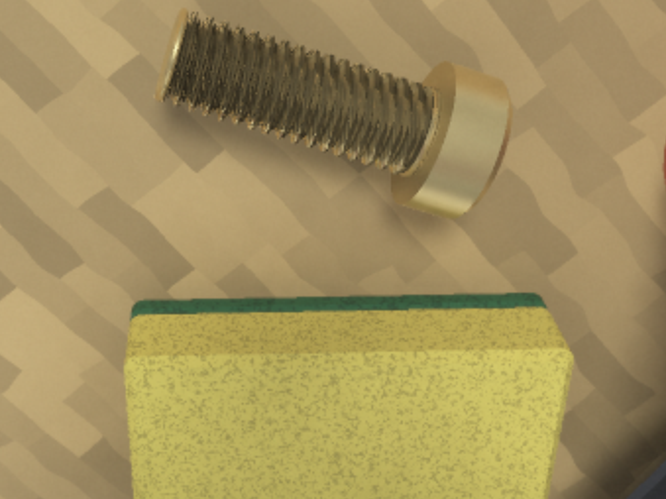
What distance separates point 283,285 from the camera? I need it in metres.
0.253 metres.

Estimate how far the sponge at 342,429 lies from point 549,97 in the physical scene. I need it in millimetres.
88 millimetres.

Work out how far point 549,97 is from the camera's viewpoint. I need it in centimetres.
23.8 centimetres.

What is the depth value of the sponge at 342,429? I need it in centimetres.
24.0 centimetres.

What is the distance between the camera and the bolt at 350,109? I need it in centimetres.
20.9 centimetres.

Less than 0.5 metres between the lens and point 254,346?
Yep.

